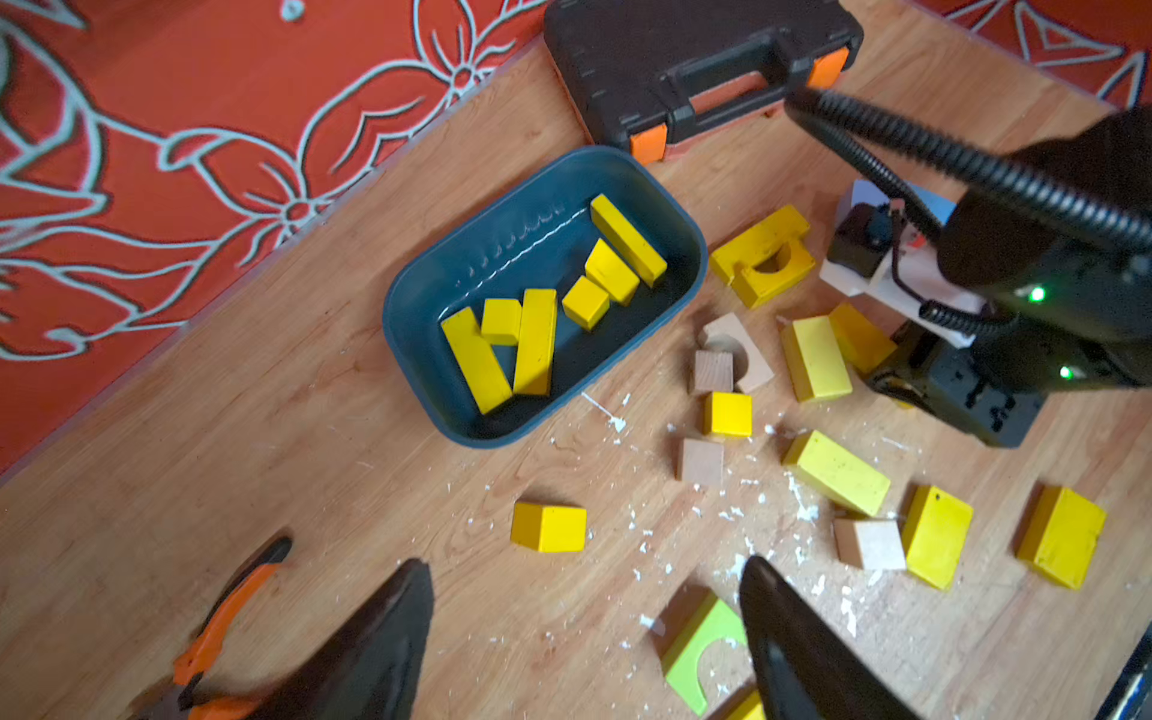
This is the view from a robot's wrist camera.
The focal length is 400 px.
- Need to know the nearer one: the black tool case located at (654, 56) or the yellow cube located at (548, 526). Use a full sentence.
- Weighing the black tool case located at (654, 56) against the yellow cube located at (548, 526) for camera distance, the nearer is the yellow cube.
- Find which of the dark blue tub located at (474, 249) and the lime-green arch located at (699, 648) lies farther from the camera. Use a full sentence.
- As for the dark blue tub located at (474, 249) and the lime-green arch located at (699, 648), the farther away is the dark blue tub.
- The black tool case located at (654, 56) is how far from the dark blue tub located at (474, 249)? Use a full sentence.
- The dark blue tub located at (474, 249) and the black tool case located at (654, 56) sit about 238 millimeters from each other.
